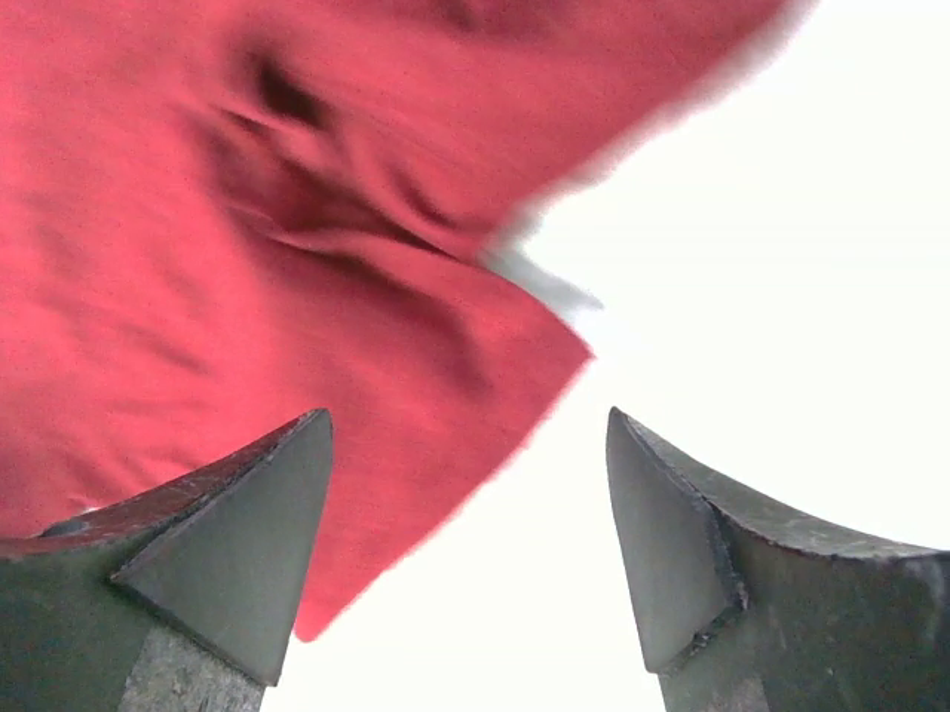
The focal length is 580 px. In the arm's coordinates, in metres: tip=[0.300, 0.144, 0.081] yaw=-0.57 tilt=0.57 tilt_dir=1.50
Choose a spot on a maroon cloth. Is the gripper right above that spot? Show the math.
Maroon cloth: at (256, 193)
Spot straight below the gripper: (532, 337)
Offset right in the picture ≈ -0.108 m
Offset up in the picture ≈ 0.048 m
Picture right, in the arm's axes = (cos(yaw), sin(yaw)) = (cos(-0.57), sin(-0.57)) = (0.842, -0.540)
Picture up, in the arm's axes = (-sin(yaw), cos(yaw)) = (0.540, 0.842)
Move = offset right · picture right + offset up · picture up = -0.108 · (0.842, -0.540) + 0.048 · (0.540, 0.842) = (-0.065, 0.099) m
New position = tip + move = (0.300, 0.144) + (-0.065, 0.099) = (0.235, 0.243) m
Distance to move = √((-0.065)² + 0.099²) = 0.118 m
Lined up (within 0.02 m)? 0.118 ≥ 0.02, so no
